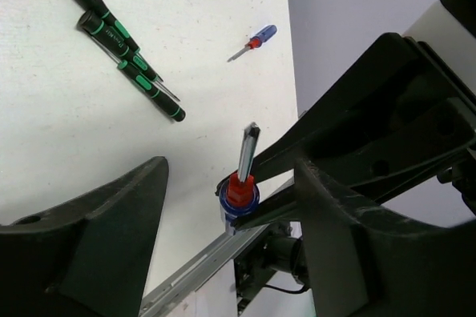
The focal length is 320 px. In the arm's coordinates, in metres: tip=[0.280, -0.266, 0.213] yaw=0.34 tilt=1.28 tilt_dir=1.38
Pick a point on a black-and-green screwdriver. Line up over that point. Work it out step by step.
Black-and-green screwdriver: at (90, 22)
Going straight down, the gripper lands at: (22, 161)
Gap right in the picture ≈ 0.040 m
Gap up in the picture ≈ 0.125 m
Picture right, in the arm's axes = (cos(yaw), sin(yaw)) = (cos(0.34), sin(0.34)) = (0.943, 0.333)
Picture up, in the arm's axes = (-sin(yaw), cos(yaw)) = (-0.333, 0.943)
Move = gap right × picture right + gap up × picture up = 0.040 × (0.943, 0.333) + 0.125 × (-0.333, 0.943) = (-0.004, 0.131) m
Target = tip + move = (0.280, -0.266) + (-0.004, 0.131) = (0.276, -0.135) m
Length of the move = √((-0.004)² + 0.131²) = 0.131 m
Lined up to begin with (within 0.02 m)? 0.131 ≥ 0.02, so no
